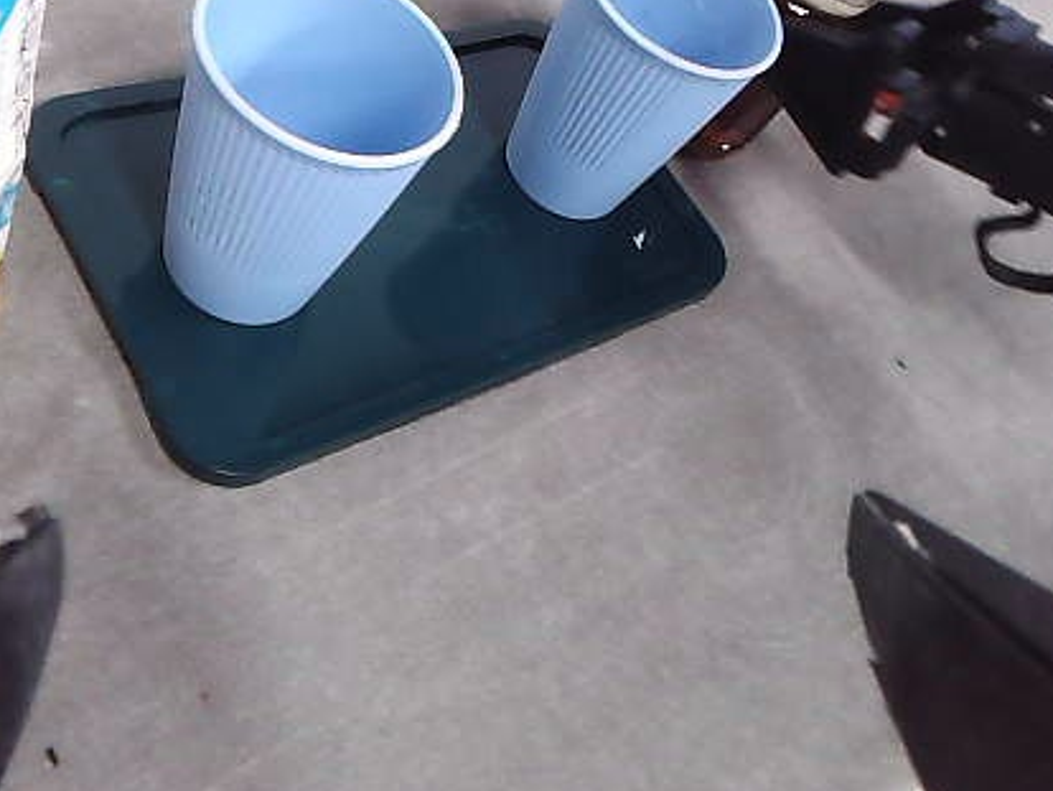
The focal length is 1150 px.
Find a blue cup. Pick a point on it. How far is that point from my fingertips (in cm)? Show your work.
Where the fingertips would meet: at (468, 533), depth ≈ 12.3 cm
Blue cup: at (670, 24), depth ≈ 48.3 cm
Ahead = object depth - fingertip depth = 48.3 - 12.3 = 36.0 cm
Right of the fingertips ≈ 8.7 cm
Down from the fingertips ≈ -12.7 cm
Distance = sqrt(ahead^2 + right^2 + down^2) = sqrt(36.0^2 + 8.7^2 + (-12.7)^2) = 39.2 cm
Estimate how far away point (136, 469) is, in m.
0.365
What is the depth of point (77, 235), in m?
0.400
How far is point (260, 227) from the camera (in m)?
0.353
